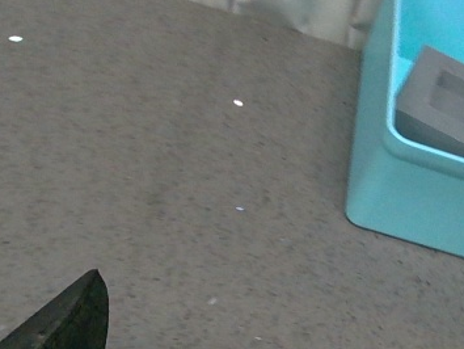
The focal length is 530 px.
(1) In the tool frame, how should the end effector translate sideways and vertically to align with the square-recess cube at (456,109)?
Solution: 12.2 centimeters right, 6.9 centimeters down.
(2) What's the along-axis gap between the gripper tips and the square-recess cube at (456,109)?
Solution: 27.0 centimeters.
